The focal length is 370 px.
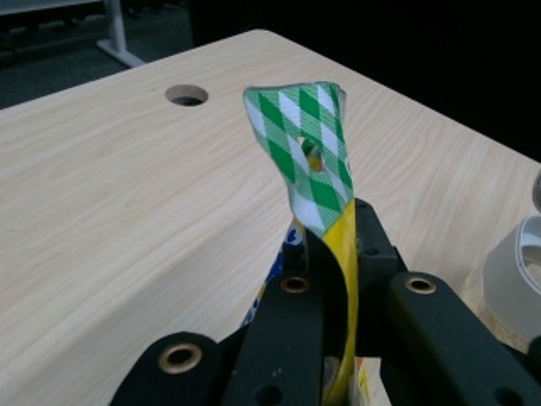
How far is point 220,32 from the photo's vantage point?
1551mm

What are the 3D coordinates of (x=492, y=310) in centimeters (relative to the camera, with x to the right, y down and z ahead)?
(13.6, 6.6, 21.2)

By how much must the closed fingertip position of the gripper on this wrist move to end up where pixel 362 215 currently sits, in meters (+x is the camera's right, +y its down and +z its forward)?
(0.008, -0.004, -0.005)

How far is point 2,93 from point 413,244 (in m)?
1.747

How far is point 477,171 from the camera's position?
430 millimetres

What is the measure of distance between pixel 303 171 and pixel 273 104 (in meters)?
0.015

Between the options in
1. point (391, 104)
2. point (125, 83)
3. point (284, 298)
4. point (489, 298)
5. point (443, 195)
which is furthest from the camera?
point (391, 104)

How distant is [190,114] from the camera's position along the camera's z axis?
1.398 ft

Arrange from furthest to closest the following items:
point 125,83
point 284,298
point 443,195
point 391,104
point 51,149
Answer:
point 391,104
point 125,83
point 443,195
point 51,149
point 284,298

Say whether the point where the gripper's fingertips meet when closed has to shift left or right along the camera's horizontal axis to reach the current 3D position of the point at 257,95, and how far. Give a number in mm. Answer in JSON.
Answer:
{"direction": "left", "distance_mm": 22}

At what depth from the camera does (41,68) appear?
1.687 m

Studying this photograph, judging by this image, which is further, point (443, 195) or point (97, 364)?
point (443, 195)

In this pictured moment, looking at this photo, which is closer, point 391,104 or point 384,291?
point 384,291

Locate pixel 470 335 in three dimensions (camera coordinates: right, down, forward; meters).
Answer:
(0.031, 0.021, 0.055)

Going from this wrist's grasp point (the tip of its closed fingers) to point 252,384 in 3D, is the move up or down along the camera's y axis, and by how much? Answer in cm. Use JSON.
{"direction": "down", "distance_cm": 1.7}

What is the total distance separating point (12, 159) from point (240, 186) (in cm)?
19.9

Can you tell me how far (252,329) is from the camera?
6.1 centimetres

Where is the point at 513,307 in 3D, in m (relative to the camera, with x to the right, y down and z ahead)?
(0.140, 0.060, 0.199)

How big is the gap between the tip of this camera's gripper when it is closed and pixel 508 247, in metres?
0.164

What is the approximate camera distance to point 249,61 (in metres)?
0.537

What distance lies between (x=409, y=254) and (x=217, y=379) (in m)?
0.302

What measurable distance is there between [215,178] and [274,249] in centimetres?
9.7

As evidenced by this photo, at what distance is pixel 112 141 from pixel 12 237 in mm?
129

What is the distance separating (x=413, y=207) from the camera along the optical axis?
368 millimetres

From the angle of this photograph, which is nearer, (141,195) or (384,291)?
(384,291)

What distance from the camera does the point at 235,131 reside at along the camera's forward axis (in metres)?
0.414

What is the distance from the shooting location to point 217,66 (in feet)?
1.680
